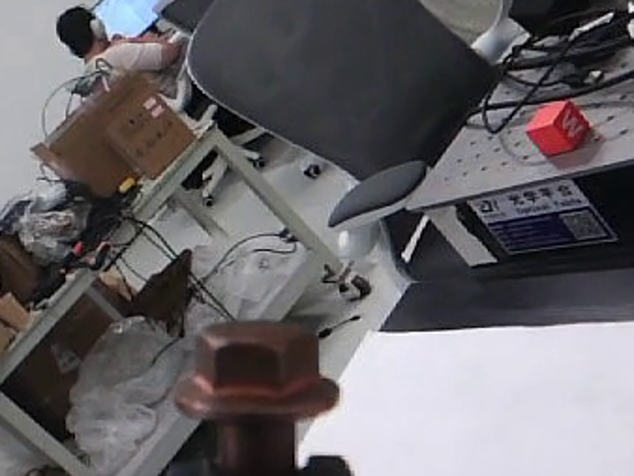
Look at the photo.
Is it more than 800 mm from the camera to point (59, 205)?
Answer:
Yes
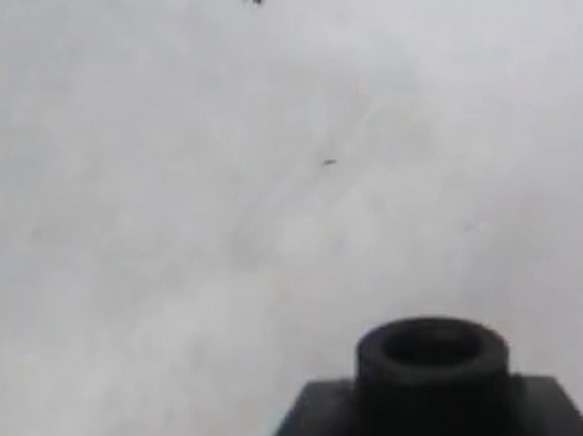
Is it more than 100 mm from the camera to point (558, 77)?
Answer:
Yes
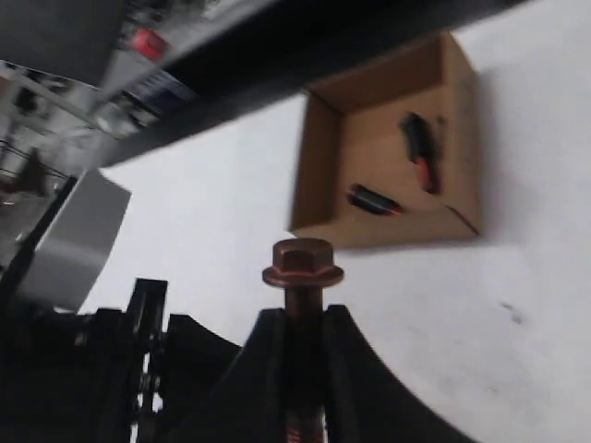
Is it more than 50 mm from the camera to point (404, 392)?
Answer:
Yes
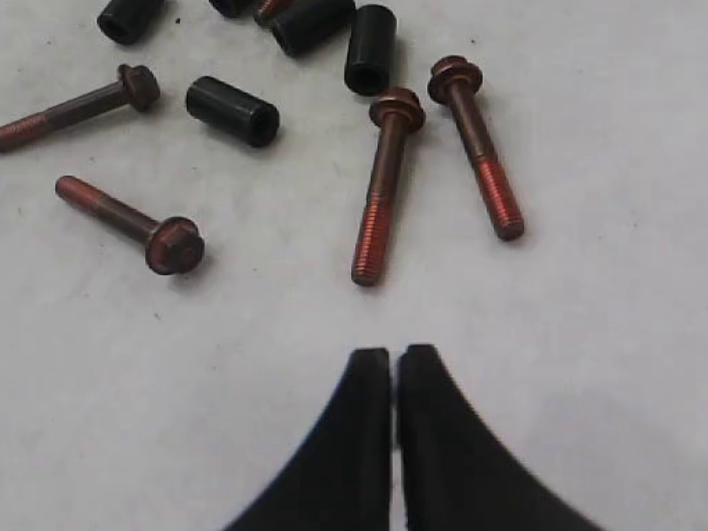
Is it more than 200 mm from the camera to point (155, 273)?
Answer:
Yes
